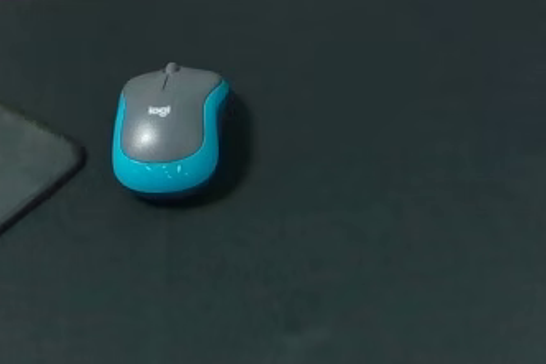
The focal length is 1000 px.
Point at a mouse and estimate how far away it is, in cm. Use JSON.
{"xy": [170, 109], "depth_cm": 50.2}
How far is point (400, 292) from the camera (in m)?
0.456
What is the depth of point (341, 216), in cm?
49.2
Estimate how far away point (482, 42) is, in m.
0.579
